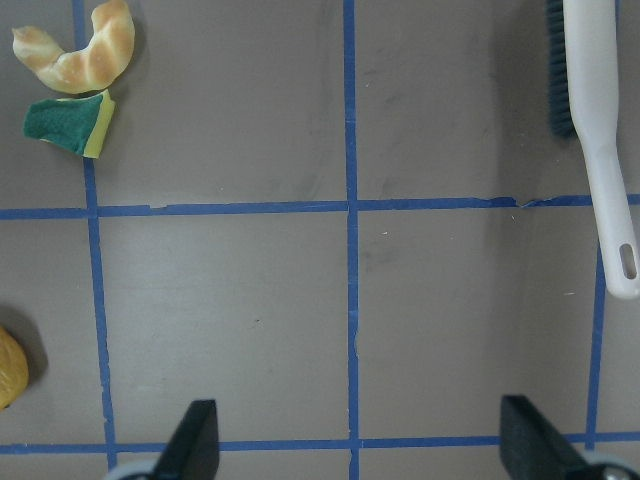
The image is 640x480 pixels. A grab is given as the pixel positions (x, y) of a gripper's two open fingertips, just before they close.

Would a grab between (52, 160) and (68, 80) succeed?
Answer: No

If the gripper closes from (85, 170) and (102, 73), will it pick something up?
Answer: No

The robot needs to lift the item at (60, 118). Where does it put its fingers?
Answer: [[25, 107], [118, 131]]

